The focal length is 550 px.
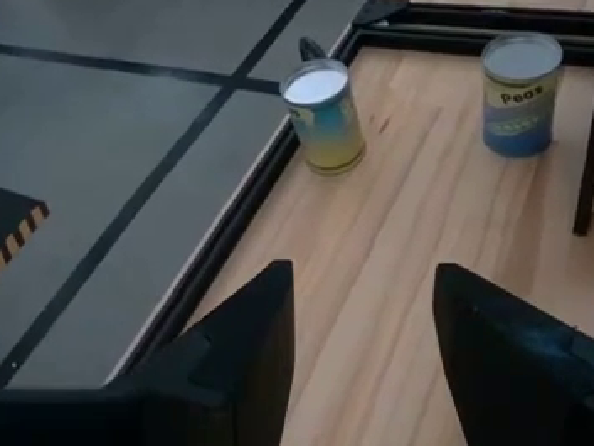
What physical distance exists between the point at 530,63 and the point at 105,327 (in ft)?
4.808

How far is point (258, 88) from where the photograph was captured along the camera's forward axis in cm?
213.8

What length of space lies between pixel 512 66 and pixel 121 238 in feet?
5.175

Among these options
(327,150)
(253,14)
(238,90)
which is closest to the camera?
(327,150)

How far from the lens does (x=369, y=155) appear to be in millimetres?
572

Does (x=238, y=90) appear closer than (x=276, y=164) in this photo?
No

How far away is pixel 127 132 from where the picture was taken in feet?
7.187

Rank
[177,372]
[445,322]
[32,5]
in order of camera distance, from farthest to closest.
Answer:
[32,5] → [445,322] → [177,372]

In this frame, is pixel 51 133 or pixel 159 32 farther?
pixel 159 32

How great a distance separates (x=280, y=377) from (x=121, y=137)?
222.3cm

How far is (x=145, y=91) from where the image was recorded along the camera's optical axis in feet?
7.632

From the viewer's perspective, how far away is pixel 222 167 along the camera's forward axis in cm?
190.7

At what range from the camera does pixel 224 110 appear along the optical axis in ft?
6.921

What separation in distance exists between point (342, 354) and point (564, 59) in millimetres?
404

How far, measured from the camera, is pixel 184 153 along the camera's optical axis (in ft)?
6.582

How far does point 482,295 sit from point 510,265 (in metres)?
0.397

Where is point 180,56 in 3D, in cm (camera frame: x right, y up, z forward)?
(-51.5, 74.4, 242.7)

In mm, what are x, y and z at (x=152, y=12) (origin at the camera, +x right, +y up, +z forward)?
(-732, 1069, 2753)

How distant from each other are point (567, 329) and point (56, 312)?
5.994 ft

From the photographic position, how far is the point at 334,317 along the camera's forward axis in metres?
0.471

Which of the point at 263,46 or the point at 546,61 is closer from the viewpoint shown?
the point at 546,61

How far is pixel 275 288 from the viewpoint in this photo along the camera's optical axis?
0.303ft

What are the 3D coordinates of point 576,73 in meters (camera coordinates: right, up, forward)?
(0.302, 0.162, 0.565)
